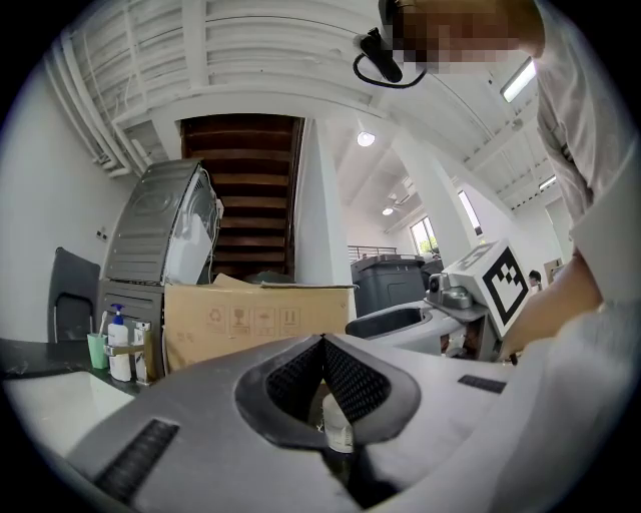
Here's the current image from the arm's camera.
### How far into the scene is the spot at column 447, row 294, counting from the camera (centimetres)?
The depth at the spot at column 447, row 294 is 12.6cm.

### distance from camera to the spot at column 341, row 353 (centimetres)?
The depth of the spot at column 341, row 353 is 8.0cm.

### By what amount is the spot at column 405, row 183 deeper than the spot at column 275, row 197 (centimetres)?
From the viewpoint, the spot at column 405, row 183 is farther than the spot at column 275, row 197 by approximately 250.8cm.

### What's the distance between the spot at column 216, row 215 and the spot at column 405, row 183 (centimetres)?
From the spot at column 216, row 215 to the spot at column 405, row 183 it is 523.9cm.

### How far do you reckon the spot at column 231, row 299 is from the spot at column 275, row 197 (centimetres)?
A straight line from the spot at column 231, row 299 to the spot at column 275, row 197 would be 172.6cm long.

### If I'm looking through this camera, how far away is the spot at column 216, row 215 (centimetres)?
Looking through the camera, the spot at column 216, row 215 is about 113.1cm away.

